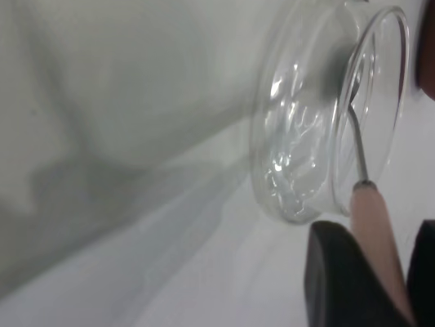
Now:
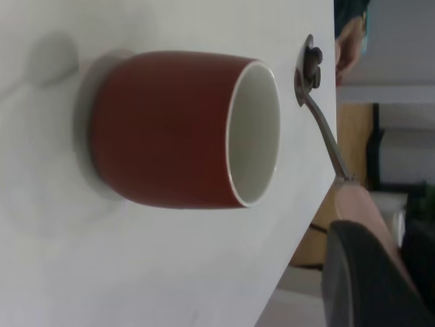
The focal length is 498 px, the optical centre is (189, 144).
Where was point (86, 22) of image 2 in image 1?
out of view
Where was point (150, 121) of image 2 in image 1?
out of view
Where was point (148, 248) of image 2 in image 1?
[405, 159]
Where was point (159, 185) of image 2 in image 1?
out of view
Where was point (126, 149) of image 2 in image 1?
out of view
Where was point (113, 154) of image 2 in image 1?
out of view
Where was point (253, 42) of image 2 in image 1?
out of view
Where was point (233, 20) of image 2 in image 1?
out of view
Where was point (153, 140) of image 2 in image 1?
out of view
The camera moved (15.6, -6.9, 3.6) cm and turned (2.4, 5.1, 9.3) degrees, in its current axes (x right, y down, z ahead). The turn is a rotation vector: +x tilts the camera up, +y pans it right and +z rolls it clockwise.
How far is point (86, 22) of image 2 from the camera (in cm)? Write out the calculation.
In image 1: out of view, so can't triangulate
Estimated depth ~ 28.1 cm
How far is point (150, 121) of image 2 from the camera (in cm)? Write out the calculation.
In image 1: out of view, so can't triangulate
Estimated depth ~ 25.4 cm
